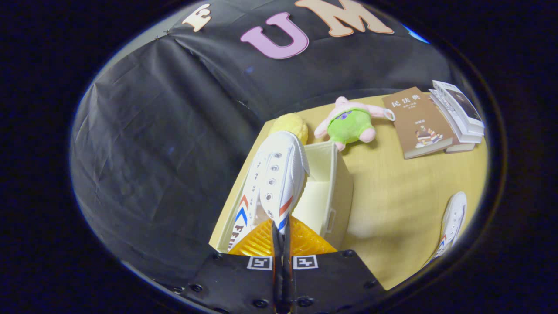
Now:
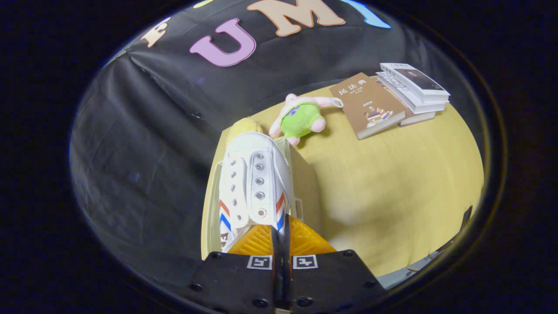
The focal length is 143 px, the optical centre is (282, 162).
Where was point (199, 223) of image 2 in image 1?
[219, 207]
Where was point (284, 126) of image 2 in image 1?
[332, 129]
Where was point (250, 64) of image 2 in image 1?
[301, 60]
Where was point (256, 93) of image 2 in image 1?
[307, 91]
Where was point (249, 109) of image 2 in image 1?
[296, 105]
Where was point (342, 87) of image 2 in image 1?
[395, 99]
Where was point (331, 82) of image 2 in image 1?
[384, 91]
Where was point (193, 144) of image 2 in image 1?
[234, 131]
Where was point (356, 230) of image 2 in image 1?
[371, 252]
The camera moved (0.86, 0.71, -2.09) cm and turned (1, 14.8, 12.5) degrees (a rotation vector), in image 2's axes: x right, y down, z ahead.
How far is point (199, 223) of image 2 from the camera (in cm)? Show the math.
Match in image 1: (219, 207)
Lens distortion: too large to triangulate
Depth ≈ 66.9 cm
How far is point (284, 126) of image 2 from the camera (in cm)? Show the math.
Match in image 1: (332, 129)
Lens distortion: too large to triangulate
Depth ≈ 40.5 cm
